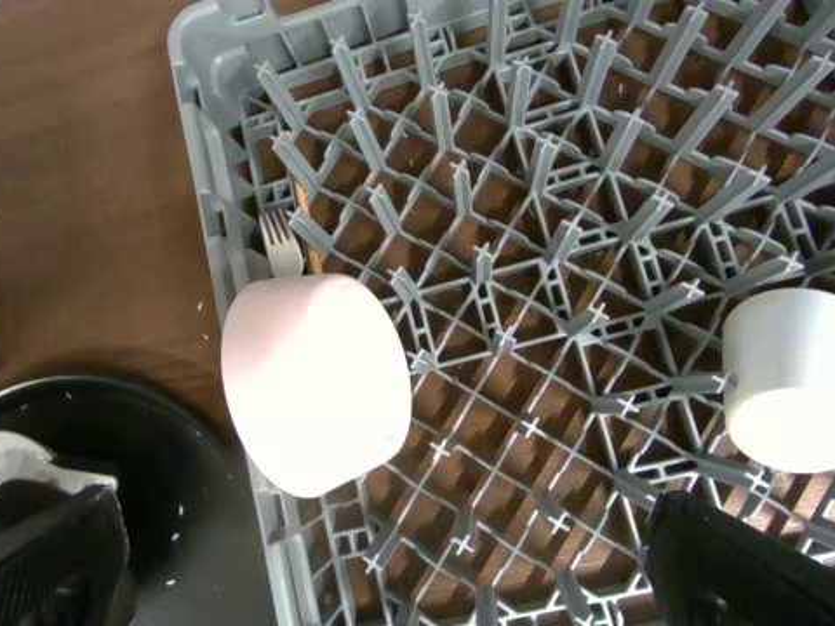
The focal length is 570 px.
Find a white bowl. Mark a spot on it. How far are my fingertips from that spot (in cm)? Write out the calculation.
Where the fingertips would meet: at (385, 519), depth ≈ 9.5 cm
White bowl: at (315, 379), depth ≈ 25.2 cm
Ahead = object depth - fingertip depth = 25.2 - 9.5 = 15.7 cm
Right of the fingertips ≈ -3.1 cm
Down from the fingertips ≈ -0.5 cm
Straight-line distance = √(ahead² + right² + down²) = √(15.7² + (-3.1)² + (-0.5)²) = 16.0 cm
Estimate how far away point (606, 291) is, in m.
0.40
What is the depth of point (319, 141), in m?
0.45
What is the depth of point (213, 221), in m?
0.36
